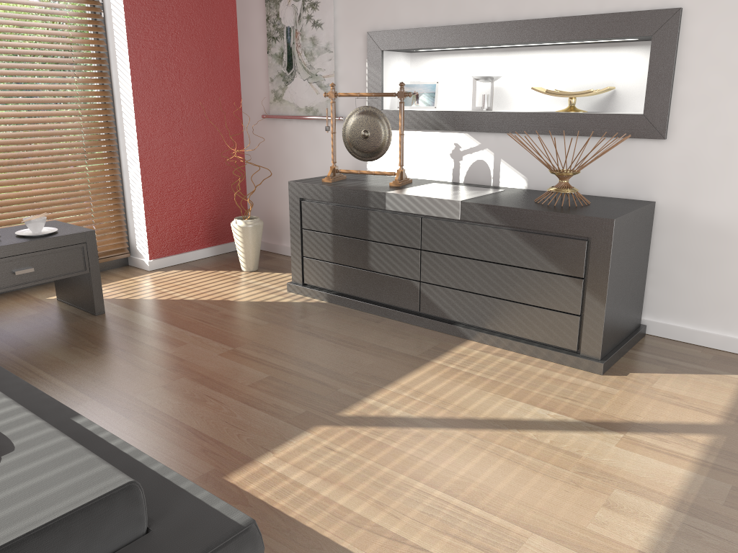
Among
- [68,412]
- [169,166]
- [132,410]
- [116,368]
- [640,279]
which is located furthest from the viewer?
[169,166]

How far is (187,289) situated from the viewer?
11.7 feet

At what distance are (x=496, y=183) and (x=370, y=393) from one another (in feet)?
4.64

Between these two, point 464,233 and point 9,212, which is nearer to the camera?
point 464,233

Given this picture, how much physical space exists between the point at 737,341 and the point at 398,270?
1.46 metres

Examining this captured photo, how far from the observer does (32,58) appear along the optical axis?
11.1 feet

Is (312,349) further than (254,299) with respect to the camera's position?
No

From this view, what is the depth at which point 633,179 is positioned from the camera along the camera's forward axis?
9.15 feet

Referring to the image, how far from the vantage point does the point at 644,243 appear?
2.67 m

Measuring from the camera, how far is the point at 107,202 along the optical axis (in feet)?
12.6

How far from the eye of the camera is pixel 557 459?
1.90 meters

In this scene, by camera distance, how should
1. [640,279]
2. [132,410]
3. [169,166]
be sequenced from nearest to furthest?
[132,410], [640,279], [169,166]

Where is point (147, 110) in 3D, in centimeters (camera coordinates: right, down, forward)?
(-130, -98, 375)

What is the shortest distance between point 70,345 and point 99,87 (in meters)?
1.69

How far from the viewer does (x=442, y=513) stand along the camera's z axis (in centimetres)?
166

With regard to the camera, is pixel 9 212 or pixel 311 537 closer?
pixel 311 537

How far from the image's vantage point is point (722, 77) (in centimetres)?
250

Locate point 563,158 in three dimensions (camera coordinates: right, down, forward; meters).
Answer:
(0.90, -0.55, 2.97)

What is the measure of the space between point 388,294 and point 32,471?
6.46ft

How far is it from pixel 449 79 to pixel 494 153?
62cm

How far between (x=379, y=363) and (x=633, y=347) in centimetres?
110

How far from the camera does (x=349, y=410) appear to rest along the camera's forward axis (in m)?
2.20

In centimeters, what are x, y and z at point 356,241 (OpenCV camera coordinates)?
(-6, -17, 314)
